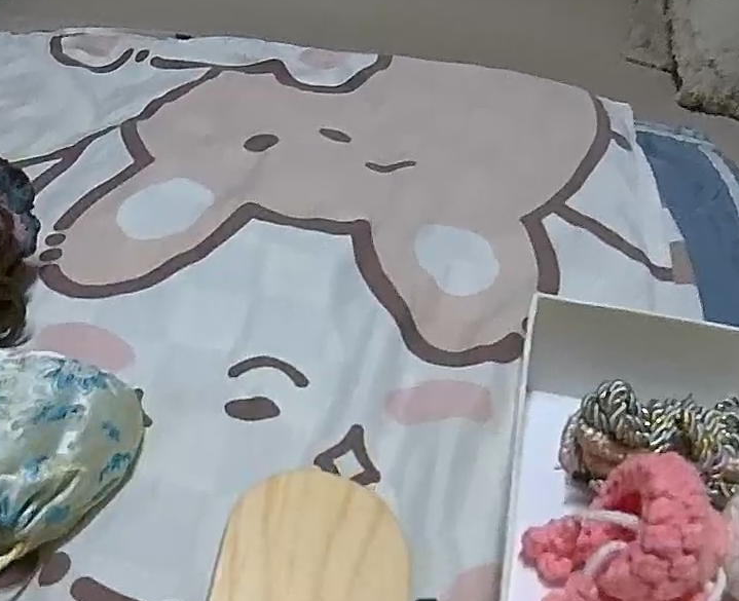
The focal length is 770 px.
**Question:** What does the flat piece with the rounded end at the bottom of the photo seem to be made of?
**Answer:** Light-colored wood

**Question:** I need to know: is the point at (340, 339) nearer the camera than the spot seen at (721, 560) is?
**Answer:** no

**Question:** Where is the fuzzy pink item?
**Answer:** It is in the white box on the right, next to a bundle of twisted, multicolored cord.

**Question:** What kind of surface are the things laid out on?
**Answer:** They are on a pale fabric sheet printed with large cartoon animal faces.

